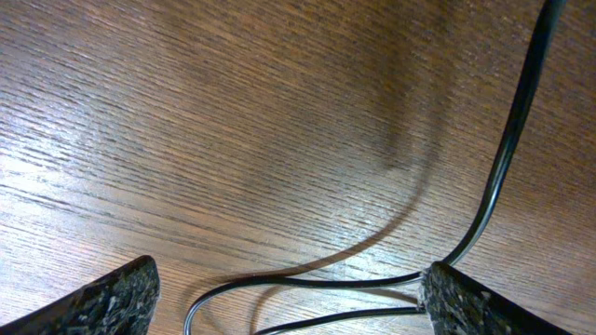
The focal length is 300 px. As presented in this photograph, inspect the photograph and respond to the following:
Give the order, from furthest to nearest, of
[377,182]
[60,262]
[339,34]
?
1. [60,262]
2. [377,182]
3. [339,34]

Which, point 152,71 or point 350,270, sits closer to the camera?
point 152,71

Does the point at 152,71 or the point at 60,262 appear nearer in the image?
the point at 152,71

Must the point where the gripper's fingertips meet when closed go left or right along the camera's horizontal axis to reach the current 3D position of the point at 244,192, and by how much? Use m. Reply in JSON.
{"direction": "left", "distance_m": 0.020}

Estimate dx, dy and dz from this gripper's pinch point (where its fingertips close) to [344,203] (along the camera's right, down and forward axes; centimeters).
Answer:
(1.8, -2.0, 2.3)

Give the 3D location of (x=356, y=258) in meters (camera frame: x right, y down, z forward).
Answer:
(0.025, 0.039, 0.132)

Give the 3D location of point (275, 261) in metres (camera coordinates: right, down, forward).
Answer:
(-0.011, 0.041, 0.133)

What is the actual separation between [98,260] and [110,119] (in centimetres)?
7.0

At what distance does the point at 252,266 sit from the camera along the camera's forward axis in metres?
0.14

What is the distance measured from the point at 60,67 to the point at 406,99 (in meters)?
0.11

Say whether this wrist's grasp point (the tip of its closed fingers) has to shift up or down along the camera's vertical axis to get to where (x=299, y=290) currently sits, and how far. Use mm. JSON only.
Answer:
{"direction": "down", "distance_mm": 24}

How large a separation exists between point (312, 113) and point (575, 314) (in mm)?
171

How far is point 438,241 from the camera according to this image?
128 mm

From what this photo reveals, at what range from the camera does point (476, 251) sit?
0.13 meters

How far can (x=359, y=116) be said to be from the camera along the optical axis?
101mm

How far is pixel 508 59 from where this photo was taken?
9.2 centimetres

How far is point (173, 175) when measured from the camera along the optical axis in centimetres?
11.2

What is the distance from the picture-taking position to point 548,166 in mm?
110

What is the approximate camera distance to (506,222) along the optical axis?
12.3cm

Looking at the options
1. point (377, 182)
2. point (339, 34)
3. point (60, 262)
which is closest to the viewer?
point (339, 34)

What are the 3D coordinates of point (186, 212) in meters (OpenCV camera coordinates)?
(-0.045, 0.018, 0.121)

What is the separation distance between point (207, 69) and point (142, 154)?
41 millimetres

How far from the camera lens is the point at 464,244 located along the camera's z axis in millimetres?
128

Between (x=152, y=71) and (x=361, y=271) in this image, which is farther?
(x=361, y=271)

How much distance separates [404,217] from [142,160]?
10.2 cm

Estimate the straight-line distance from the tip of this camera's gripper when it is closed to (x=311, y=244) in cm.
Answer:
3.4

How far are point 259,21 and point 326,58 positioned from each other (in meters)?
0.02
